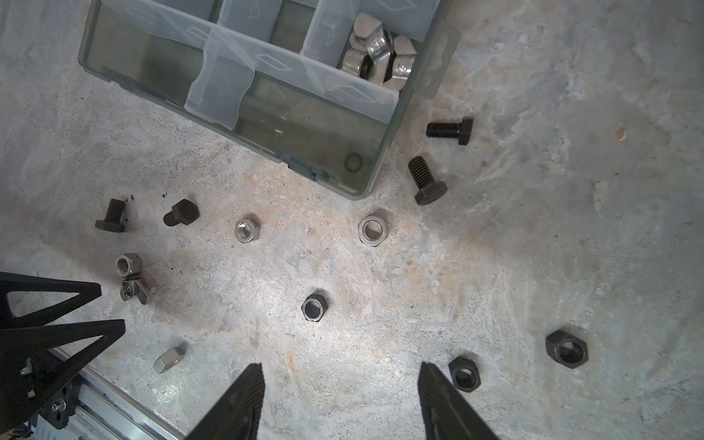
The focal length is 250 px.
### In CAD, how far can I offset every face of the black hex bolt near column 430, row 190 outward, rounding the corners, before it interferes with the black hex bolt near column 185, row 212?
21.4cm.

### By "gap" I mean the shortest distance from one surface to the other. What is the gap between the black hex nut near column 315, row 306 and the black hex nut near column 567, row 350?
17.3cm.

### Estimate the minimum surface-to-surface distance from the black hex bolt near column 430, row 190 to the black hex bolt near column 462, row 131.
1.7cm.

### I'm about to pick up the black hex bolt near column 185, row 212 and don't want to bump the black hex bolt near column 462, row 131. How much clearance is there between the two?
23.3cm.

